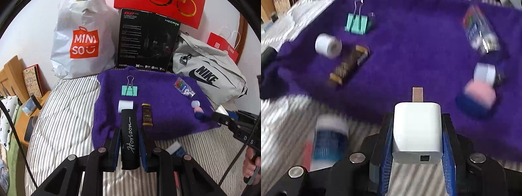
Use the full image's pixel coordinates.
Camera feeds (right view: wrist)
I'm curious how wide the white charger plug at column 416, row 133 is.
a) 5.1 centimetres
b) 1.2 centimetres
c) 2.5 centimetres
c
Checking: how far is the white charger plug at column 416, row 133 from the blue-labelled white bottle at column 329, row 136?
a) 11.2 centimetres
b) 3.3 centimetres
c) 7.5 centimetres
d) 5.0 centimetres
a
